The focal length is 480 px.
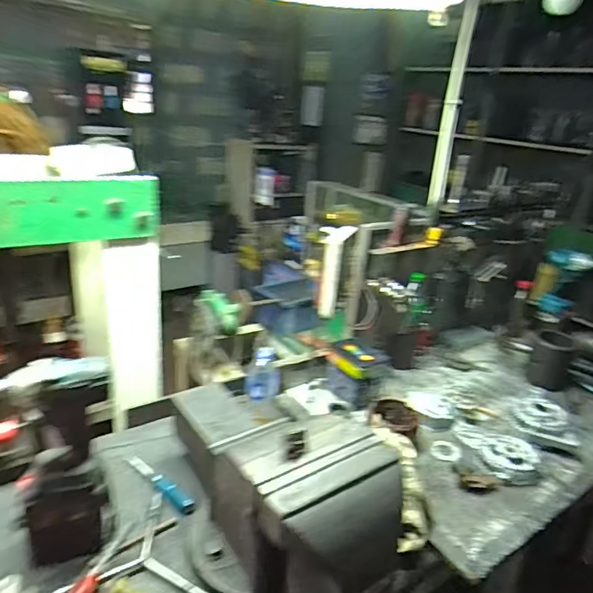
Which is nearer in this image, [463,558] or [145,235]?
[463,558]

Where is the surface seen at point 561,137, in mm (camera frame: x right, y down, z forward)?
(1393, -835, 2512)

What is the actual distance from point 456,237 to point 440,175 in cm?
18.1

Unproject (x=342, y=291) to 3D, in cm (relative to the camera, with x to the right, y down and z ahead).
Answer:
(11.9, -1.2, 123.8)

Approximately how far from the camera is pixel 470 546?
81.9 cm

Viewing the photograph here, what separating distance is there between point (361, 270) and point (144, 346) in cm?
56.0

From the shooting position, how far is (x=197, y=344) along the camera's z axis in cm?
151.6

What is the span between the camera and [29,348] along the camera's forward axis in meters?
1.349

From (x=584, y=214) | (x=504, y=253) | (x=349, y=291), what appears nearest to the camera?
(x=349, y=291)

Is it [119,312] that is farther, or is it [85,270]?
[85,270]

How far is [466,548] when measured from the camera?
81.8 centimetres

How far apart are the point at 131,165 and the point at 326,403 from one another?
72.9 centimetres

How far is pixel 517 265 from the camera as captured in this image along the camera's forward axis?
1.612 meters

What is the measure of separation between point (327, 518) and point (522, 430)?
0.756m

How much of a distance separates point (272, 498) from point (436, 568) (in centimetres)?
48.3

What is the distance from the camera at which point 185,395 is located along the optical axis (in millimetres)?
974

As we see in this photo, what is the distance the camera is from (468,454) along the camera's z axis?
1027 mm

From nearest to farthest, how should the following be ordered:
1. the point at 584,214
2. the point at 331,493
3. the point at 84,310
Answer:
the point at 331,493 → the point at 84,310 → the point at 584,214

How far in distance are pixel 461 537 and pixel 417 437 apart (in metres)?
0.263

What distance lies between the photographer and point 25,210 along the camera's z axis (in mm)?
907

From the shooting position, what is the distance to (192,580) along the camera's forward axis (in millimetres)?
733

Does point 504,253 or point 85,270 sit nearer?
point 85,270

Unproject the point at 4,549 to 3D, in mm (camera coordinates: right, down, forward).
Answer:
(-456, 396, 748)
